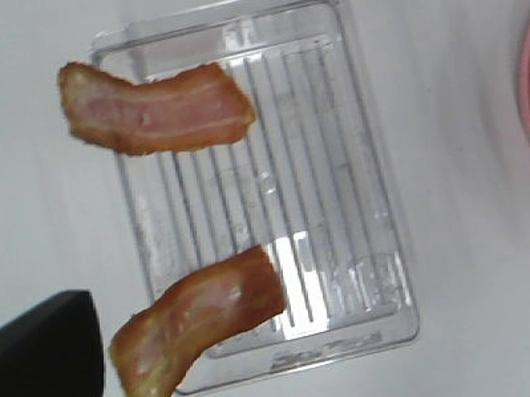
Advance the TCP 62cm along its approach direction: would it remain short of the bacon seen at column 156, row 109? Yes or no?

No

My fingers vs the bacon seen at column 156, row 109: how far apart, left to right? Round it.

Left 12cm

